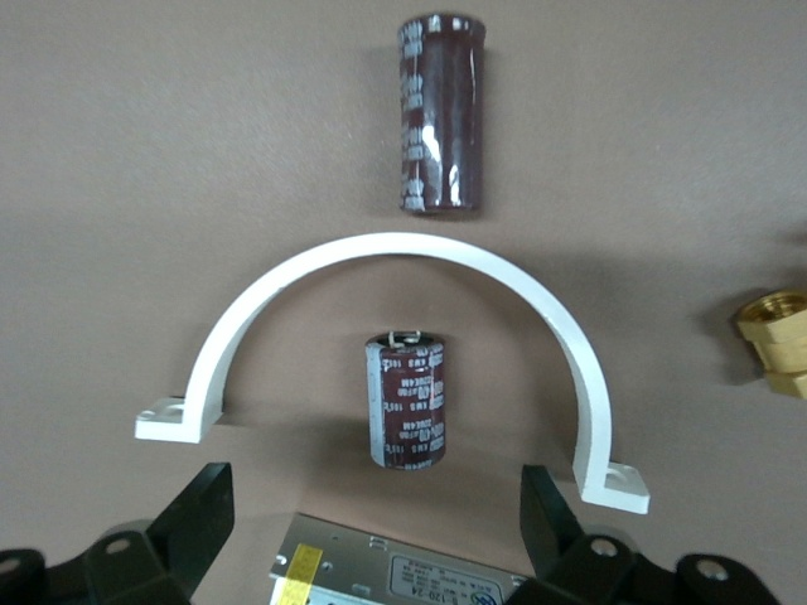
Give the lateral move that would center the gripper on the brass fitting located at (776,340). Answer in a sentence.
The lateral shift required before the jaws line up with the brass fitting located at (776,340) is 5.6 inches to the right.
Let me know the depth of the brass fitting located at (776,340). Answer in a sentence.
The brass fitting located at (776,340) is at a depth of 6.9 inches.
Does the extended centerline of the gripper come within 0.9 inches of the metal power supply located at (392,574)? Return a boolean.
false
